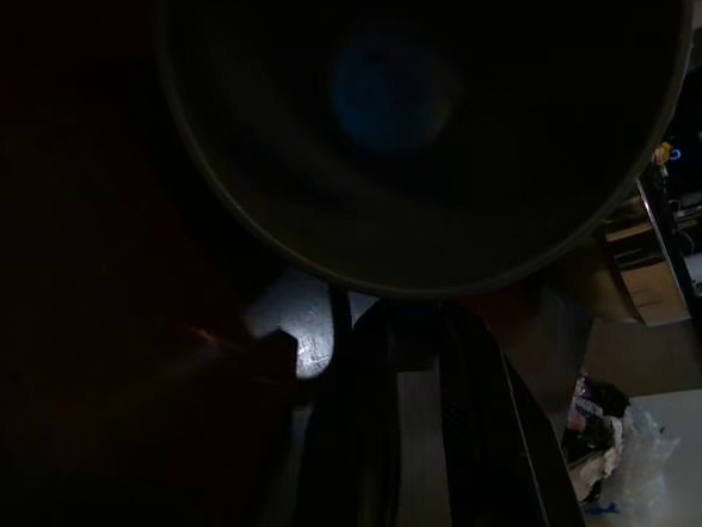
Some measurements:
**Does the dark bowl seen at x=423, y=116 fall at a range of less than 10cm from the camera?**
no

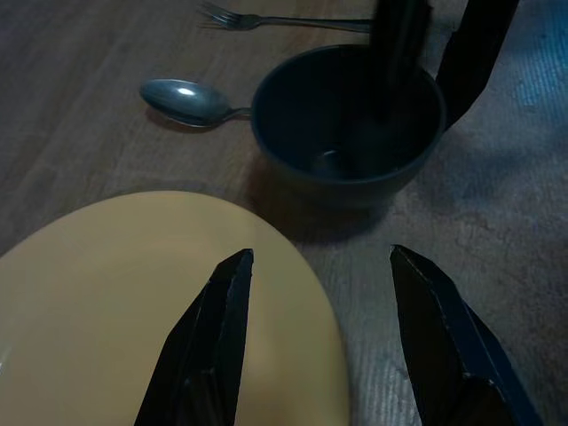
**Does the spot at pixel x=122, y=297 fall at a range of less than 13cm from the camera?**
no

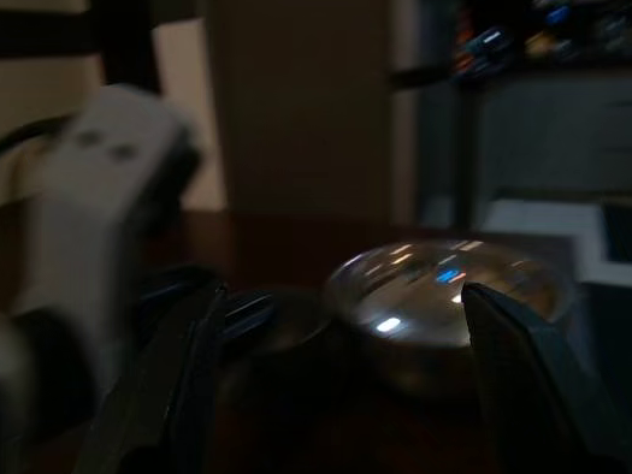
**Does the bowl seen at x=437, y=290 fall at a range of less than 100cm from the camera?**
yes

